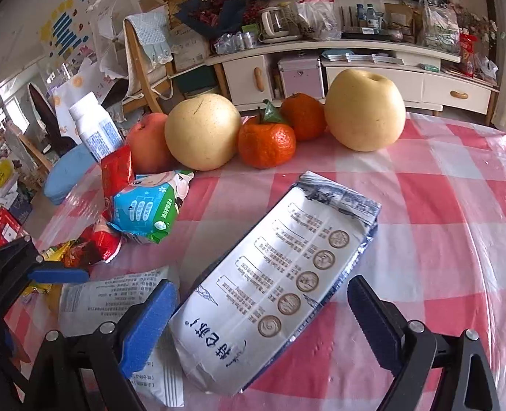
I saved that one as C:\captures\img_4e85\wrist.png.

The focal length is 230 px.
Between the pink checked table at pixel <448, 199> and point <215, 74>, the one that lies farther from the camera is point <215, 74>.
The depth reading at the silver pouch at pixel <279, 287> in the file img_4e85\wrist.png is eleven centimetres.
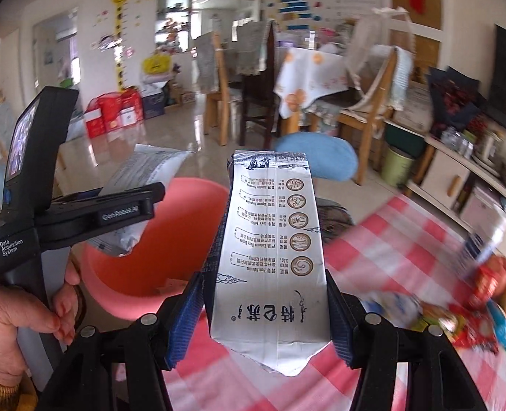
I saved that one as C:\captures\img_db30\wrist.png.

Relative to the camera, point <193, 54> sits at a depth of two hundred eighty-six centimetres.
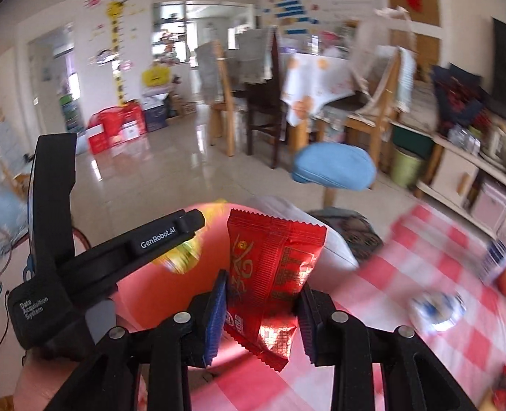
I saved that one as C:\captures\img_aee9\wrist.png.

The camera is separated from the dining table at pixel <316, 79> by one hundred seven centimetres.
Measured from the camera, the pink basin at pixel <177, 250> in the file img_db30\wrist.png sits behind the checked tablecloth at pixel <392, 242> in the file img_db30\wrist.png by six centimetres.
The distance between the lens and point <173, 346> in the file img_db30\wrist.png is six centimetres.
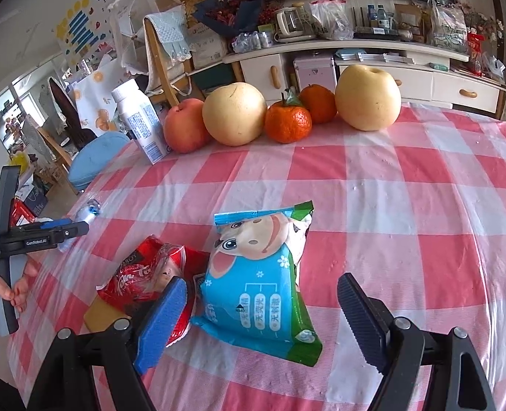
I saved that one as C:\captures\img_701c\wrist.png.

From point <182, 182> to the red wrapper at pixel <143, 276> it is thirteen centimetres.
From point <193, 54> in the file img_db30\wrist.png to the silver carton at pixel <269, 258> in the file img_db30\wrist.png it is three hundred seventy-eight centimetres.
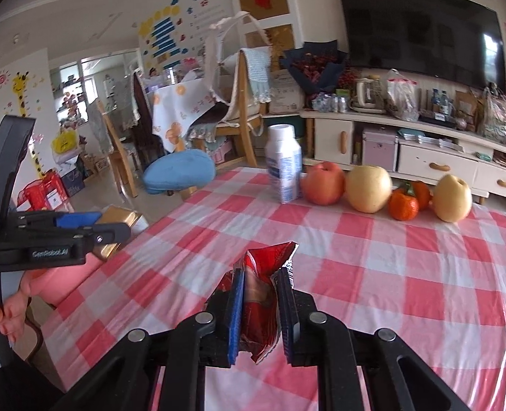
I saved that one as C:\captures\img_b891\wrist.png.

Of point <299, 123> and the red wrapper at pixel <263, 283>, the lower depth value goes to the red wrapper at pixel <263, 283>.
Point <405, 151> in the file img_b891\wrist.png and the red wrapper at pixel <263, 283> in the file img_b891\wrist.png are one hundred thirty-seven centimetres apart.
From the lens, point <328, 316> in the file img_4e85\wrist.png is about eleven centimetres away.
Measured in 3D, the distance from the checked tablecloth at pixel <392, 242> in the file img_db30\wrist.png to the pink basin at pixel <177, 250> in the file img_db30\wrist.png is thirty-seven centimetres.
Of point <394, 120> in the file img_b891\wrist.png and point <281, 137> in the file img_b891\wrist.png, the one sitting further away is point <394, 120> in the file img_b891\wrist.png.
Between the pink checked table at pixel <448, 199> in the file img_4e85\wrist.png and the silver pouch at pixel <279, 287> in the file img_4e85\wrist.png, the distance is sixteen centimetres.
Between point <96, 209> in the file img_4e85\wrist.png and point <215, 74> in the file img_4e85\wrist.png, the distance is one hundred twenty-three centimetres.
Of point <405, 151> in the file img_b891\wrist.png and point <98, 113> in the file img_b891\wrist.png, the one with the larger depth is point <98, 113> in the file img_b891\wrist.png.
